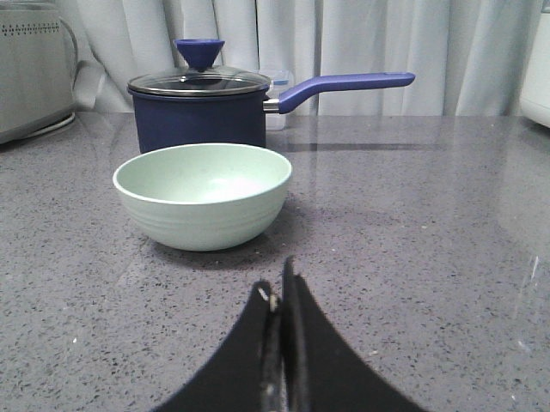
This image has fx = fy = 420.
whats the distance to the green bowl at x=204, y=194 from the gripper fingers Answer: approx. 0.281 m
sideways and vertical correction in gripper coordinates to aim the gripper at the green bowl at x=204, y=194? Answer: 0.068 m to the left and 0.064 m down
